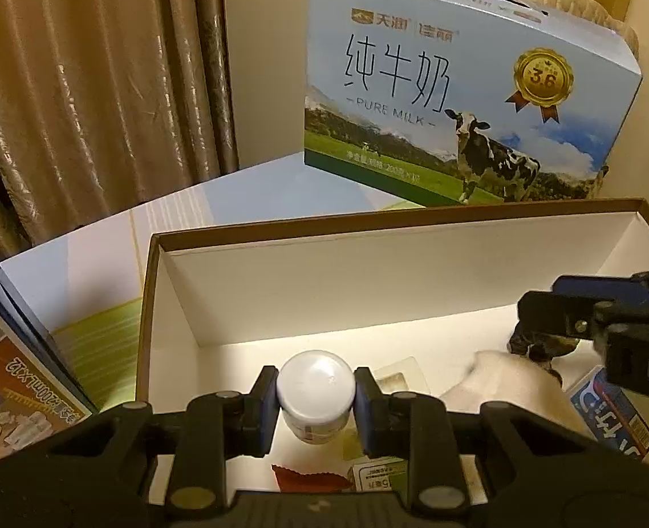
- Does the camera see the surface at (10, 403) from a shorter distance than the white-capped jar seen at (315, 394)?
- No
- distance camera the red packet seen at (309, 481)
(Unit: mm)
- Approx. 218 mm
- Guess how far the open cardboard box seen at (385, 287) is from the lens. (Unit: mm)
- Approx. 277 mm
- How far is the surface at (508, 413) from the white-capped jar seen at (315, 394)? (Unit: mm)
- Approx. 67 mm
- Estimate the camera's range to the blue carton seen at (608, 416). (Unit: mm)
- Approx. 234 mm
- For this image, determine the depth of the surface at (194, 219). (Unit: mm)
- Approx. 385 mm
